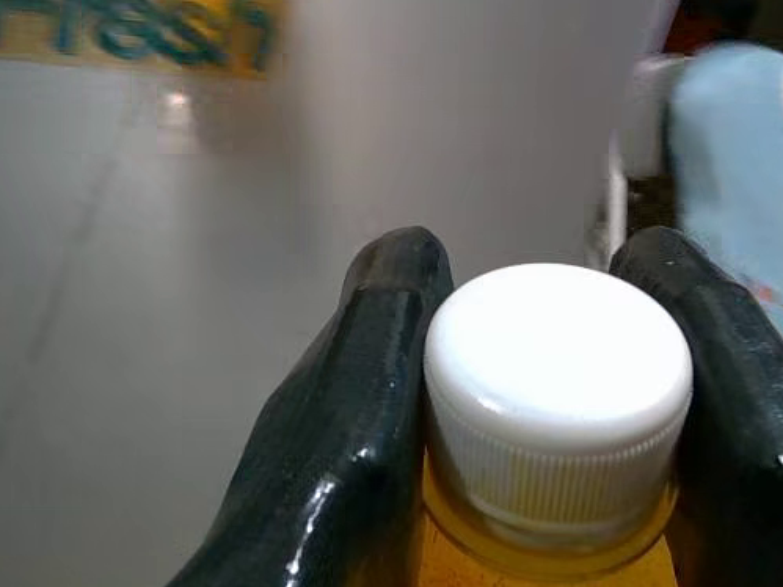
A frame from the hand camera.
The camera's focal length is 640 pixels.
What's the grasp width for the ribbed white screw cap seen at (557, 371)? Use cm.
2.5

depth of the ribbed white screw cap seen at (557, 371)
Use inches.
2.4

